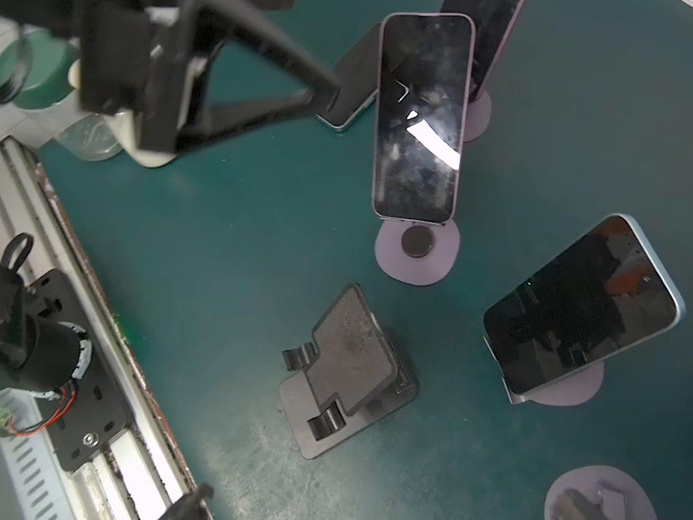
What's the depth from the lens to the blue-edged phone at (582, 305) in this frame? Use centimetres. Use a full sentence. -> Seen from the camera, the blue-edged phone at (582, 305) lies at a depth of 26.2cm.
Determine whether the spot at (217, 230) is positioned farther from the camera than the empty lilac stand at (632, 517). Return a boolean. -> true
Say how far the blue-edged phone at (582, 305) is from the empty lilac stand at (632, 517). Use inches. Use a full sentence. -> The real-world distance between the blue-edged phone at (582, 305) and the empty lilac stand at (632, 517) is approximately 6.8in.
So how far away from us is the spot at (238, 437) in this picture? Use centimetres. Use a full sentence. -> The distance between the lens and the spot at (238, 437) is 38.3cm.
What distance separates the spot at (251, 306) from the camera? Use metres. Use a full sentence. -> Relative to the camera, the spot at (251, 306) sits at a depth of 0.432m.
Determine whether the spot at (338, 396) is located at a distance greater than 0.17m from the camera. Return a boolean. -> true
